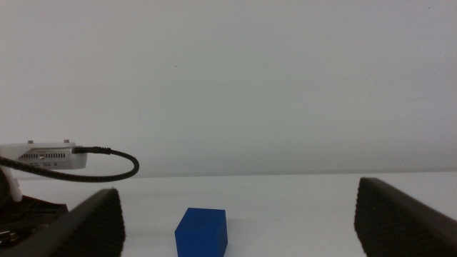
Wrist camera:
**Question:** Would lining up on the blue cube mean heading right?
**Answer:** No.

**Question:** How far past the fingertips, in the pointing direction, is the blue cube?
**Answer:** ~21 centimeters.

